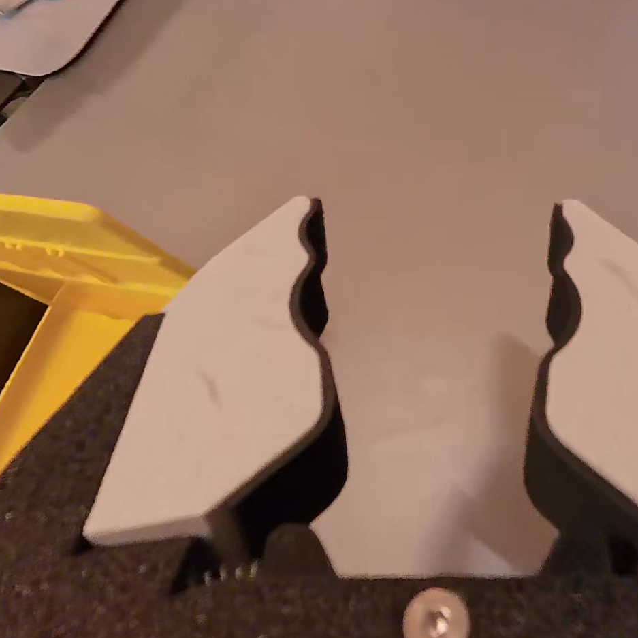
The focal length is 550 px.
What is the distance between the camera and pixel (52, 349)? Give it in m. 0.32 metres.
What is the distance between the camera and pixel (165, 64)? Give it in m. 0.38 metres.
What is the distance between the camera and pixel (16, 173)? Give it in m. 0.40 metres.
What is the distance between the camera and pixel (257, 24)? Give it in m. 0.35 metres.
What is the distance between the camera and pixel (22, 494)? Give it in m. 0.08 metres.
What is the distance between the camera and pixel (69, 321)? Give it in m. 0.32 metres.
